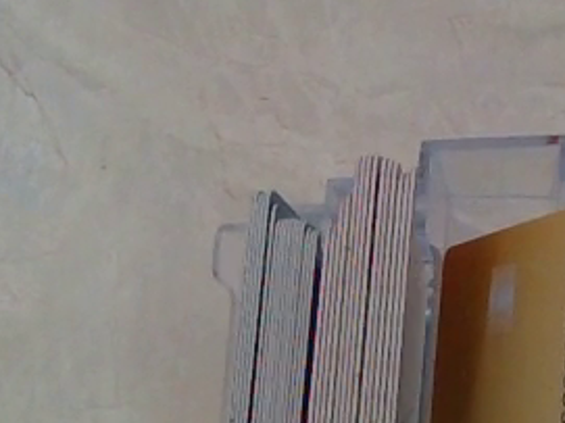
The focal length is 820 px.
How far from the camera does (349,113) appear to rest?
9.40 inches

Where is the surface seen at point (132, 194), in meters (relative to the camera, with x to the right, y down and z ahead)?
(-0.045, -0.004, 0.266)

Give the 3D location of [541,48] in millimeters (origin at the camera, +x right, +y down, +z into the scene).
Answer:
(69, -44, 218)

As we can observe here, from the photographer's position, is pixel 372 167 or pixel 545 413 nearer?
pixel 545 413

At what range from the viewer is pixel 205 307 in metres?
0.246

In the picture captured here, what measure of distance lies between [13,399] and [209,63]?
0.401 ft

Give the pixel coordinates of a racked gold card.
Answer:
(513, 415)

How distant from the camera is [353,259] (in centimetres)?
13.4

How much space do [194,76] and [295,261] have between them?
13.2 centimetres

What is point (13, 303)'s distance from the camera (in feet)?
0.912

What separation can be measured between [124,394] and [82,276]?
0.134 feet

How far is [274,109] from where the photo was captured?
0.250 metres

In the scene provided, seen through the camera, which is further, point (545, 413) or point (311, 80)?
point (311, 80)

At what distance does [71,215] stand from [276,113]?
0.076 m

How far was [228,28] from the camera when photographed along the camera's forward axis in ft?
0.864

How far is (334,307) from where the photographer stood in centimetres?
13.4

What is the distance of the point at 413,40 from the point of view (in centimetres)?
23.5
